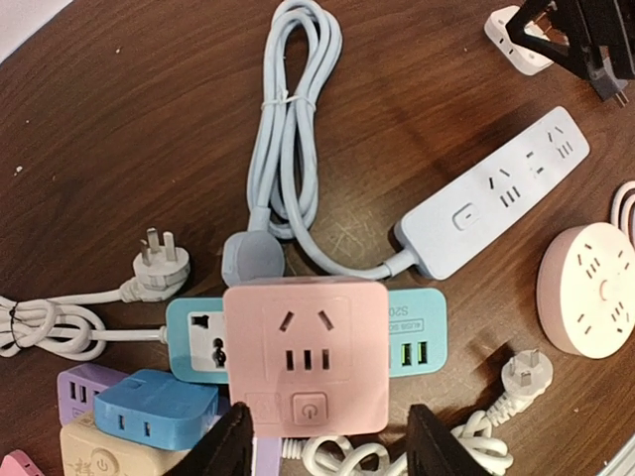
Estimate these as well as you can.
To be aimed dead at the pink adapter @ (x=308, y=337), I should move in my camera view up.
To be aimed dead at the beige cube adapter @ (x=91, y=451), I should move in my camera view down.
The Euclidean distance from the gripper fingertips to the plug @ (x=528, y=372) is 146 mm.
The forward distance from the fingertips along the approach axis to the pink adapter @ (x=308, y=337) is 28 mm.
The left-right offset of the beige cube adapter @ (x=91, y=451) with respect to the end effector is 107 mm to the left.
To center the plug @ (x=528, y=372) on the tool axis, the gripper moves 122 mm to the right and 52 mm down.
